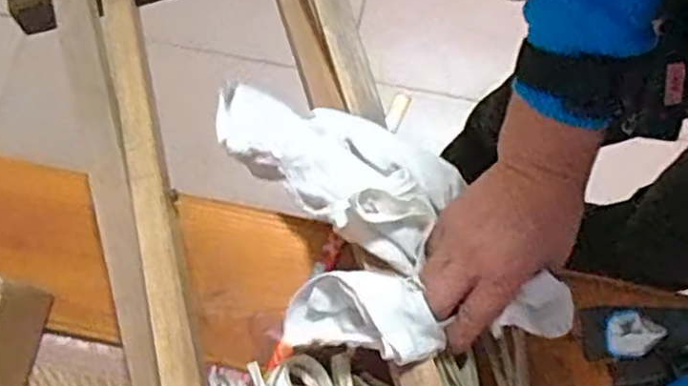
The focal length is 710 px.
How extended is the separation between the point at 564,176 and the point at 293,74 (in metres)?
0.95

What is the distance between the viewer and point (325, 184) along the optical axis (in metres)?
0.51

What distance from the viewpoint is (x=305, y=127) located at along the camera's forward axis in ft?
1.77

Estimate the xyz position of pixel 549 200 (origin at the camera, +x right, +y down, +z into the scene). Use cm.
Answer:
(12.4, 0.5, 42.5)

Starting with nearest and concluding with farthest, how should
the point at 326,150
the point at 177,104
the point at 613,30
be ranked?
1. the point at 613,30
2. the point at 326,150
3. the point at 177,104

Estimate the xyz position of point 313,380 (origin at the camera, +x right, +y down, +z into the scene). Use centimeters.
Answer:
(-2.2, 13.6, 51.1)

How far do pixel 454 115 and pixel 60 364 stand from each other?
34.33 inches

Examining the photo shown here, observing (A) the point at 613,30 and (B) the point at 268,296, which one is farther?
(B) the point at 268,296

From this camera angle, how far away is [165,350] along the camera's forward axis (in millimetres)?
471

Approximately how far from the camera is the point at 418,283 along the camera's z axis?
476 millimetres

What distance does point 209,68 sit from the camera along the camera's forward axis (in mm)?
1307

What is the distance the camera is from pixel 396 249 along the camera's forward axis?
48.3 centimetres

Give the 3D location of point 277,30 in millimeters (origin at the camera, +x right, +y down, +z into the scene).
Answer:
(-125, -303, 1322)

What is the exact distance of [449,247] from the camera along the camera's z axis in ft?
1.49

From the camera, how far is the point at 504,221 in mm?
431

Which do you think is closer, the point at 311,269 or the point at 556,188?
the point at 556,188

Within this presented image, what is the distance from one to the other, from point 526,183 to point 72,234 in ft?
1.15

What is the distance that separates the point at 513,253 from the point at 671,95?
133 mm

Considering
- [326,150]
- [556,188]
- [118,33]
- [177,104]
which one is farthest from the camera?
[177,104]

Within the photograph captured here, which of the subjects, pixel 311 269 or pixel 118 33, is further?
pixel 118 33

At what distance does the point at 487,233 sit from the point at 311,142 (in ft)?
0.52

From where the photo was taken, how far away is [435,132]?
4.129 feet

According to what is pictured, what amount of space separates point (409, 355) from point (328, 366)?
8.8 cm
